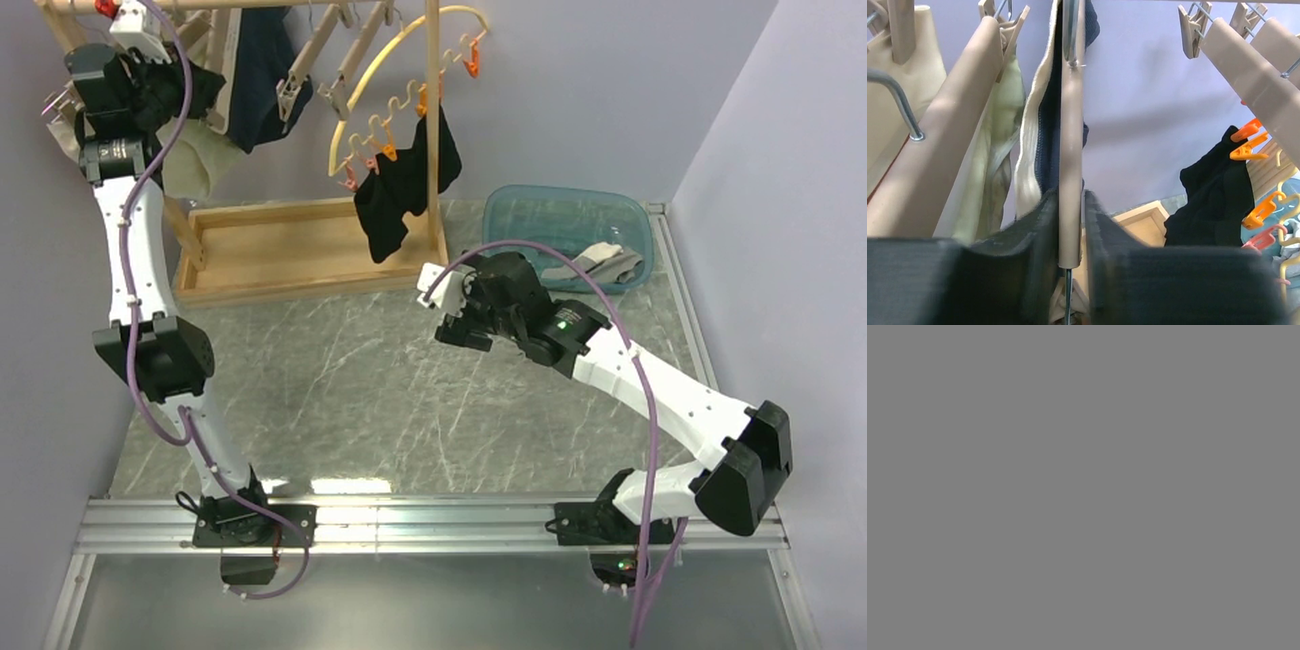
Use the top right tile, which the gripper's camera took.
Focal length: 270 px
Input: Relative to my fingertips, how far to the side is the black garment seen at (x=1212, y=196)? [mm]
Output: 213 millimetres right
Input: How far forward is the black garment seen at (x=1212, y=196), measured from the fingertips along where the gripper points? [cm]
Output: about 15.1 centimetres
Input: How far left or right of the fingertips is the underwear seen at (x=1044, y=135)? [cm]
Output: 1.5 centimetres left
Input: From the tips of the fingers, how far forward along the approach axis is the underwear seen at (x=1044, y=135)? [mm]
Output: about 21 millimetres
